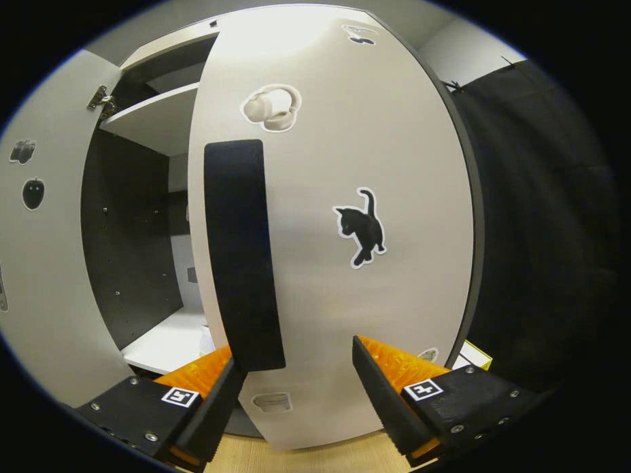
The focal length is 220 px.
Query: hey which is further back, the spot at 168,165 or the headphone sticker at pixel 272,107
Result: the spot at 168,165
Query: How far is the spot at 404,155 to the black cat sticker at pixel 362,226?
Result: around 7.3 cm
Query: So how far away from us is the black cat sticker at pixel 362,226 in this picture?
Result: around 14.6 cm
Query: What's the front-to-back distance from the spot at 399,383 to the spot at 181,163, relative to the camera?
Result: around 40.2 cm
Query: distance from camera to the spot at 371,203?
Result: around 14.6 cm
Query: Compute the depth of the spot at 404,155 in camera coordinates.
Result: around 14.6 cm
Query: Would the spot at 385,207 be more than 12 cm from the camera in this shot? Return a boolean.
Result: true
